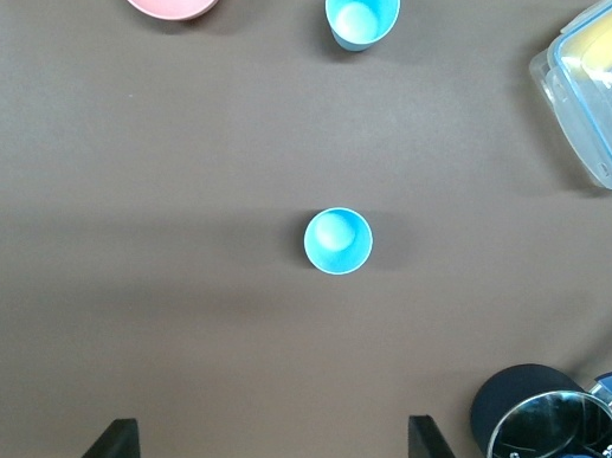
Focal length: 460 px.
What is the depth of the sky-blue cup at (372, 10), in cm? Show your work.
Actual size ≈ 8.0 cm
Edges: (326, 10), (398, 10)
Apparent size = 398 − 326 = 72 px
Distance from the camera = focal length × actual size / apparent size = 460 × 8.0 / 72 = 51.1 cm
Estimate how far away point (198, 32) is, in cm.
54.9
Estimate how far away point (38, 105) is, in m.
0.57
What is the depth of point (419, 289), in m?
0.61
